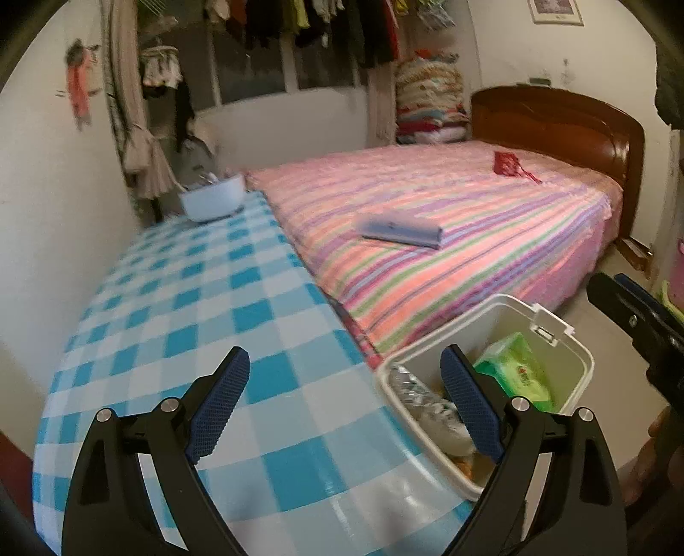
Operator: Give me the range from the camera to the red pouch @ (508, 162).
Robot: About 835 millimetres.
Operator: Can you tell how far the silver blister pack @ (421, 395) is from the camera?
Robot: Looks like 215 millimetres.
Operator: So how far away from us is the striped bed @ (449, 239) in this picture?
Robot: Approximately 439 millimetres.
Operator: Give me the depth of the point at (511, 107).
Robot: Approximately 1532 millimetres.
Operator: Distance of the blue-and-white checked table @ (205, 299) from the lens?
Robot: The blue-and-white checked table @ (205, 299) sits about 388 millimetres away.
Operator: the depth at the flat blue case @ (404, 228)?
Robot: Approximately 416 millimetres.
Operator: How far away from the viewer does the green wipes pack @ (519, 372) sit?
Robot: 264 millimetres.
